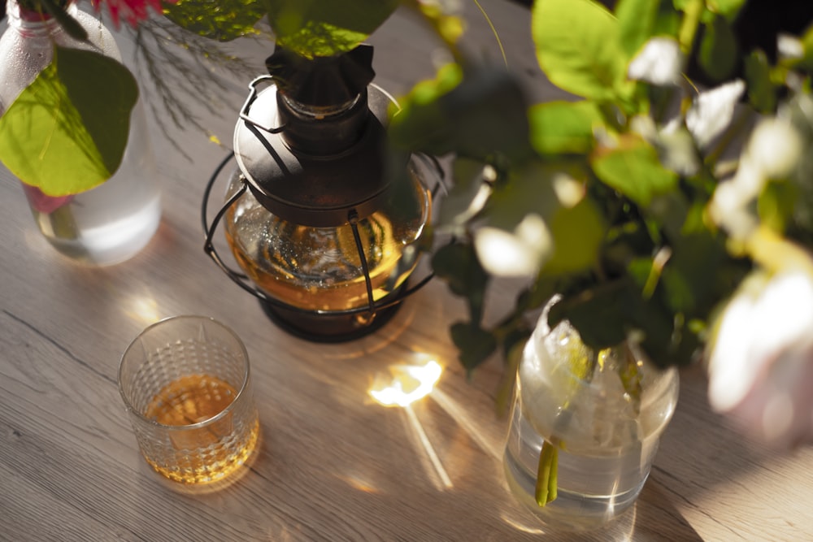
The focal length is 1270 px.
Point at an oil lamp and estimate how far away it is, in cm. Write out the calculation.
Pixel: (322, 198)
Opposite edges: (310, 59), (334, 340)
Apparent size = √((334 − 310)² + (340 − 59)²) = 282 px
Physical size ≈ 19.2 cm
Depth = focal length × physical size / apparent size = 1270 × 19.2 / 282 = 86.5 cm
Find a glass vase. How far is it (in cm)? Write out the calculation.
Pixel: (583, 428)
Opposite edges: (565, 529), (597, 352)
Apparent size = √((597 − 565)² + (529 − 352)²) = 180 px
Physical size ≈ 11.8 cm
Depth = focal length × physical size / apparent size = 1270 × 11.8 / 180 = 83.3 cm
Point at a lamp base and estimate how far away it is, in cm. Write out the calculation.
Pixel: (329, 323)
Opposite edges: (266, 314), (386, 322)
Apparent size = √((386 − 266)² + (322 − 314)²) = 120 px
Physical size ≈ 9.3 cm
Depth = focal length × physical size / apparent size = 1270 × 9.3 / 120 = 98.4 cm
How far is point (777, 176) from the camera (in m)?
0.591
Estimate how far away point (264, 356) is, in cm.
97.7
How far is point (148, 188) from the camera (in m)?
1.008
